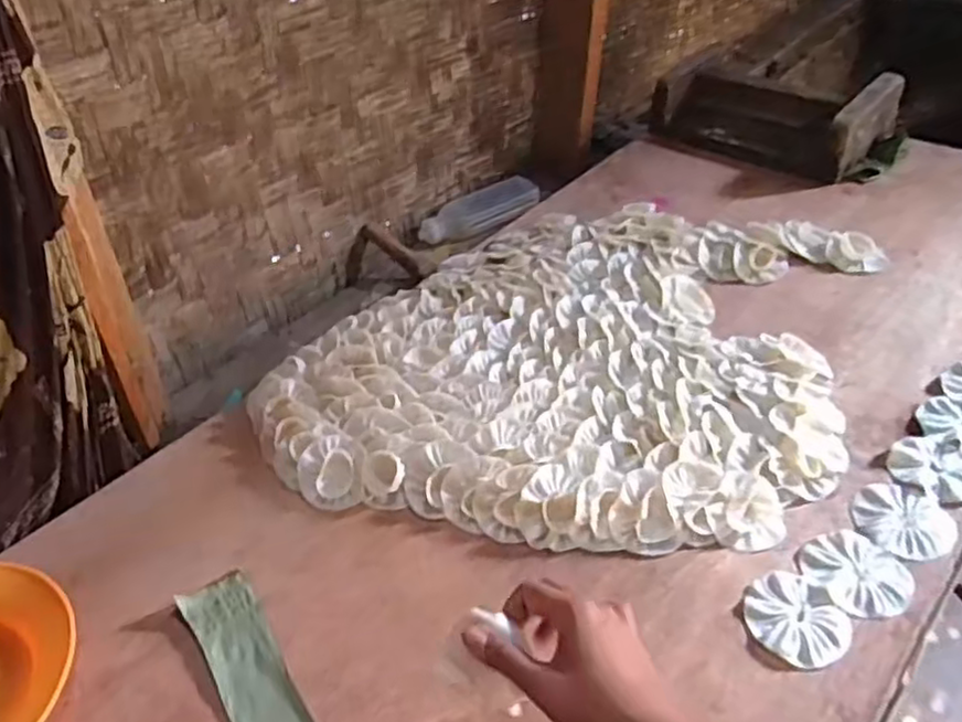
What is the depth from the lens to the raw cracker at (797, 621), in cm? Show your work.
Opposite edges: (749, 584), (838, 661)
Real span parallel to the image plane ≈ 9.4 cm
Span in pixels = √((838 - 749)² + (661 - 584)²) = 118 px
Focal length ≈ 740 px
Depth = focal length · real span / span in pixels = 740 · 9.4 / 118 = 58.9 cm
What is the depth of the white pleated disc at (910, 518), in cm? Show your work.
Opposite edges: (854, 498), (954, 547)
Real span parallel to the image plane ≈ 9.9 cm
Span in pixels = √((954 - 854)² + (547 - 498)²) = 111 px
Depth = focal length · real span / span in pixels = 740 · 9.9 / 111 = 66.0 cm
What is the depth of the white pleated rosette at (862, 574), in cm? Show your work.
Opposite edges: (810, 540), (902, 613)
Real span parallel to the image plane ≈ 9.9 cm
Span in pixels = √((902 - 810)² + (613 - 540)²) = 117 px
Depth = focal length · real span / span in pixels = 740 · 9.9 / 117 = 62.6 cm
